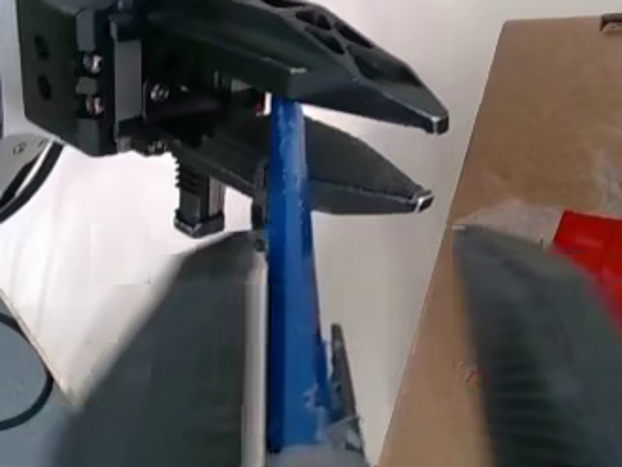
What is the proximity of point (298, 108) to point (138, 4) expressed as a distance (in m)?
0.044

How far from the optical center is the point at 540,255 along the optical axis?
0.087m

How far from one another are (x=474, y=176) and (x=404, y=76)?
3.9cm

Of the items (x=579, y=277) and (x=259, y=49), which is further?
(x=259, y=49)

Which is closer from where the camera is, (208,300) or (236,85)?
(208,300)

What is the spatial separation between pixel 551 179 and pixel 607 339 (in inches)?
4.20

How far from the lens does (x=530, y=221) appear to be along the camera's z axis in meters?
0.171

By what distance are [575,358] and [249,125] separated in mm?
121

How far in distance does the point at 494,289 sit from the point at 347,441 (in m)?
0.023

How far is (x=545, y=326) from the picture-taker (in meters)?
0.072

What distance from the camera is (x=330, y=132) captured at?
0.550 ft

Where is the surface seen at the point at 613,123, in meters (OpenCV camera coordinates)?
(0.069, -0.025, 0.167)

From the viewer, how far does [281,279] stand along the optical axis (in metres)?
0.089

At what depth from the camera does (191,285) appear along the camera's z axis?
0.082m

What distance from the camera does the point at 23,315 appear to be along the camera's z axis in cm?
45.9

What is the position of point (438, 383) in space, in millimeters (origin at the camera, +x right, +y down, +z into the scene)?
(29, 34, 173)

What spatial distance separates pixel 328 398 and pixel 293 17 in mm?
101

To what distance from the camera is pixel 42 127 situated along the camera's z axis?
0.173 metres

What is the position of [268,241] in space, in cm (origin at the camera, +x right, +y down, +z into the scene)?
(-0.6, 0.1, 10.2)

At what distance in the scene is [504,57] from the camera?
0.622 feet

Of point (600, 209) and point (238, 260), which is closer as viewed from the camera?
point (238, 260)
